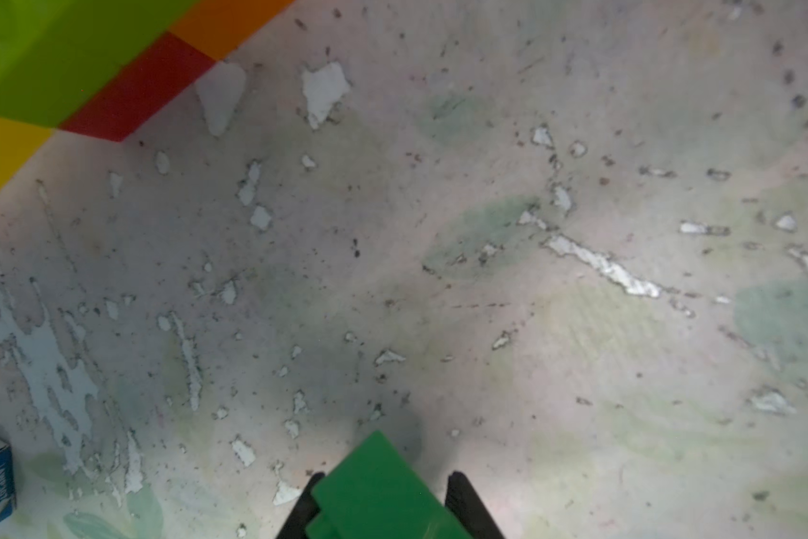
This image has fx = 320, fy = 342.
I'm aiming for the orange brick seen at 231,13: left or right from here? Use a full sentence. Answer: To grasp the orange brick seen at 231,13, the jaws have to slide left.
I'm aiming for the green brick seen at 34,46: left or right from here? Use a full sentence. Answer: To grasp the green brick seen at 34,46, the jaws have to slide left.
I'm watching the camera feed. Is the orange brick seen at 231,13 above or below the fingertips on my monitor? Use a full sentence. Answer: The orange brick seen at 231,13 appears above the fingertips in the image.
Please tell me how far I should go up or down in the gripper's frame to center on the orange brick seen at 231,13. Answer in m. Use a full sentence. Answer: For the arm to point straight at the orange brick seen at 231,13, its up/down shift in the gripper's own frame is 0.112 metres up.
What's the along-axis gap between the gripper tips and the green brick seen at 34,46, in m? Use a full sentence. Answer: The green brick seen at 34,46 lies ahead of the gripper tips, along the gripper axis, by 0.021 metres.
